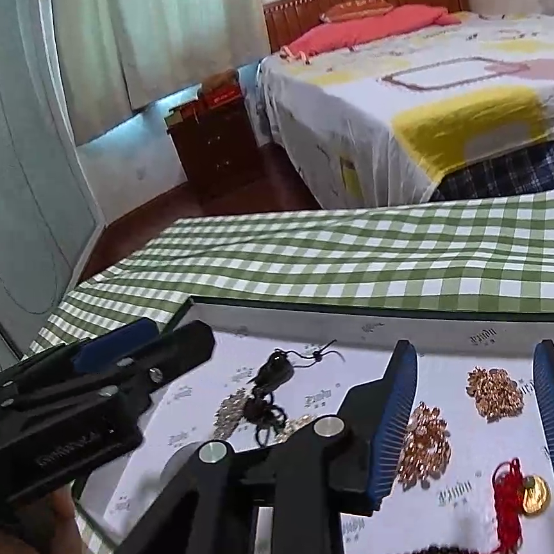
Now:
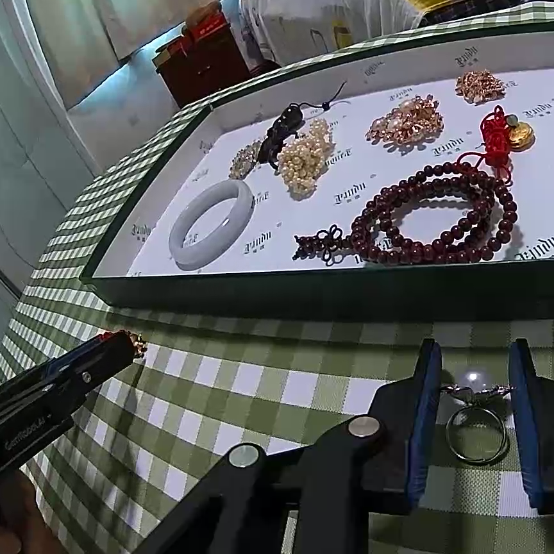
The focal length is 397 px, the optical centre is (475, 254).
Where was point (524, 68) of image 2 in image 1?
hidden
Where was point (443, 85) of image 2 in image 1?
[452, 369]
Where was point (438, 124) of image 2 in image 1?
[445, 455]
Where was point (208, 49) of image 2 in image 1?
[219, 120]
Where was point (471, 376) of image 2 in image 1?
out of view
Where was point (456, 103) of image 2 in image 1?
[466, 411]
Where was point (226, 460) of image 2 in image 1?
on the gripper
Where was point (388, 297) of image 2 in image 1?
out of view
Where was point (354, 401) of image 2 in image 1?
out of view
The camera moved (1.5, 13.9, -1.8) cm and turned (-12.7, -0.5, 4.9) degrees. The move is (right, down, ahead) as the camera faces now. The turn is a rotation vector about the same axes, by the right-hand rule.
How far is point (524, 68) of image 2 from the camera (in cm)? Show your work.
Match in image 1: hidden, so can't triangulate
Estimated depth ≈ 26.1 cm
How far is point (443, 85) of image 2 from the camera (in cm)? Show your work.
Match in image 1: (452, 369)
Lens distortion: too large to triangulate
Estimated depth ≈ 26.7 cm
